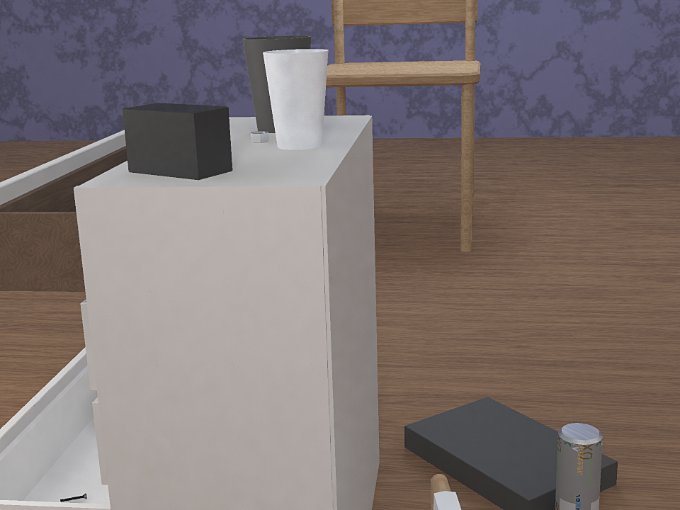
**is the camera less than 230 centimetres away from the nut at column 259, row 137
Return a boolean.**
True

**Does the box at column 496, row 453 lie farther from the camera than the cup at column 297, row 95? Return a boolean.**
True

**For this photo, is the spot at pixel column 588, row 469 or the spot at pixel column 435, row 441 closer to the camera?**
The spot at pixel column 588, row 469.

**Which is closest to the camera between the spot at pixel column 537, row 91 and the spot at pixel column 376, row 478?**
The spot at pixel column 376, row 478.

